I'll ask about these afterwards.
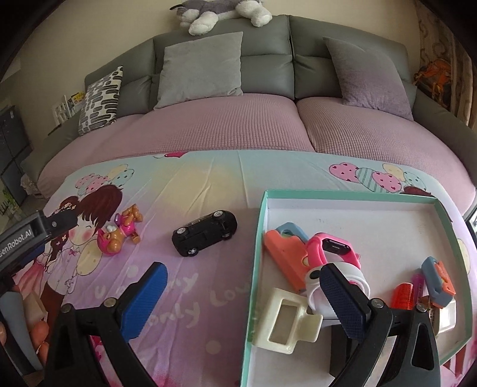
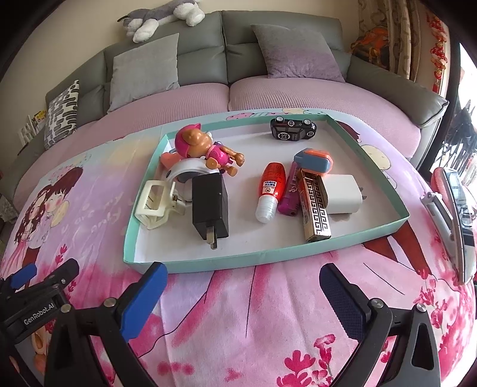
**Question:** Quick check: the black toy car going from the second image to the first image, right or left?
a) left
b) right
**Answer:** a

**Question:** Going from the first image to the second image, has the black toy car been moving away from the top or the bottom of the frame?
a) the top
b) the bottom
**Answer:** b

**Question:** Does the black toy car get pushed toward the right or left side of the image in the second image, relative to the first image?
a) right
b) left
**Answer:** a

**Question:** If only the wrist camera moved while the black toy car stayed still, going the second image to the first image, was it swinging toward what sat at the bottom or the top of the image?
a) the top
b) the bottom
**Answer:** a

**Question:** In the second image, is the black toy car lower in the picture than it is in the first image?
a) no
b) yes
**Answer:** a

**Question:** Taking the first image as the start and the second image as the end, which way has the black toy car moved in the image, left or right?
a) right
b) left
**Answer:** a

